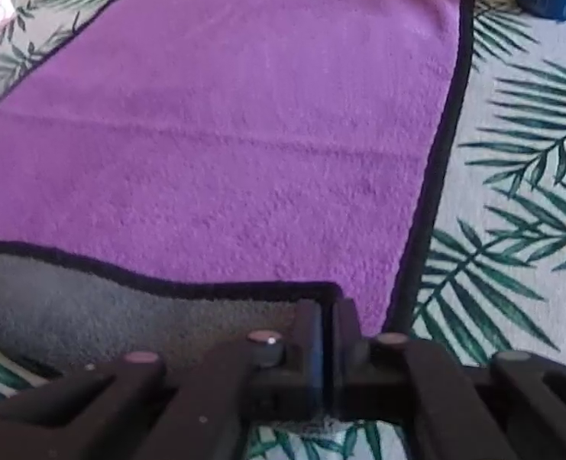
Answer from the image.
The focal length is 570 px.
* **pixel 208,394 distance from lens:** 0.08 metres
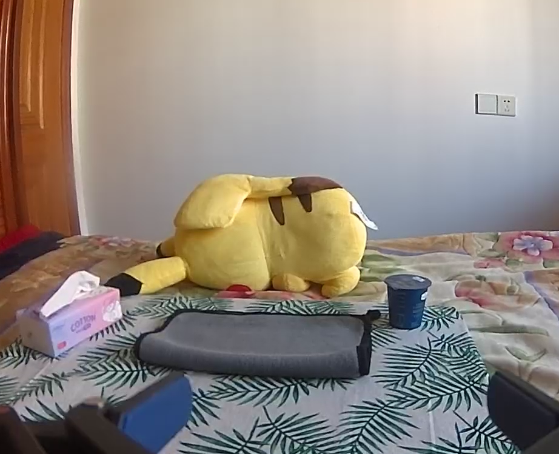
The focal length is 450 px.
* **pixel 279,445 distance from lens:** 0.37 metres
